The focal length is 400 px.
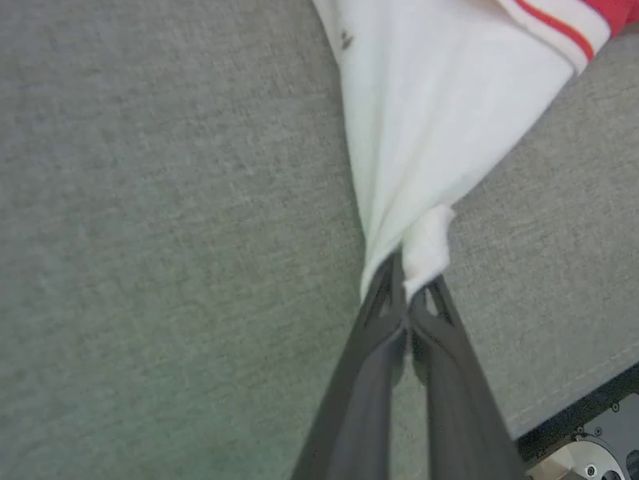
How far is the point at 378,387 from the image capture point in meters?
0.067

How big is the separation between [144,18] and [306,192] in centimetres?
5.7

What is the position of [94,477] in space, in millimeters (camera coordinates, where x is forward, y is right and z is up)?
(102, -53, -57)

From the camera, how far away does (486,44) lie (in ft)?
0.345

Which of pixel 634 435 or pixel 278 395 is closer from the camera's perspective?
pixel 278 395

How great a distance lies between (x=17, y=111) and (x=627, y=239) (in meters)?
0.179

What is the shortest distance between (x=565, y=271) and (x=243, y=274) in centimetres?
10.0

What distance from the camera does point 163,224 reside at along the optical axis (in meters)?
0.102

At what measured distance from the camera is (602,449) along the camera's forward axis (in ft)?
1.022

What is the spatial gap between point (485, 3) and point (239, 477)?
14.6 cm

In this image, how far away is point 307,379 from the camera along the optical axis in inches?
4.22

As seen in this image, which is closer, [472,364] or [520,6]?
[472,364]

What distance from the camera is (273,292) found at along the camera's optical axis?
0.105 metres

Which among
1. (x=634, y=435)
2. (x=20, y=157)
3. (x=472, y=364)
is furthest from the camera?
(x=634, y=435)

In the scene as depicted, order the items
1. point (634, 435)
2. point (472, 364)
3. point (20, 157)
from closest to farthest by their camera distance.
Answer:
point (472, 364), point (20, 157), point (634, 435)

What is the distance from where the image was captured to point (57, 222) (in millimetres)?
99

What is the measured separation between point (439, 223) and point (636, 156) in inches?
3.44

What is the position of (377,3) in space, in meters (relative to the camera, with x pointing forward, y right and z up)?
(0.103, 0.015, 0.063)

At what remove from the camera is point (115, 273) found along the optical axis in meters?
0.100

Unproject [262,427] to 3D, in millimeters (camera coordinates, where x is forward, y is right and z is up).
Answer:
(106, -15, -49)

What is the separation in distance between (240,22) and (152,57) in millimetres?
23

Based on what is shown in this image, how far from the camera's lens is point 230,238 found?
0.339 feet

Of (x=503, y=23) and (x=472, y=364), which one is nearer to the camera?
(x=472, y=364)
